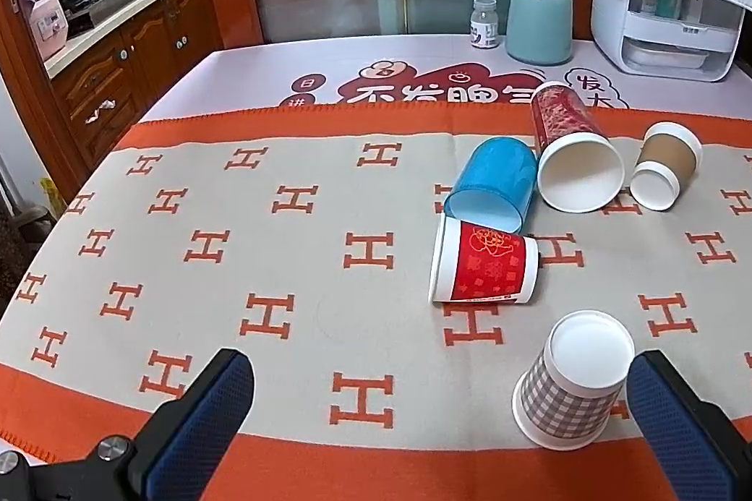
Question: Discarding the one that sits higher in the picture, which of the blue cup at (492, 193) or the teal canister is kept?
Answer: the blue cup

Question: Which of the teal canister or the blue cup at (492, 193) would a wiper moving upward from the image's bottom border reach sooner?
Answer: the blue cup

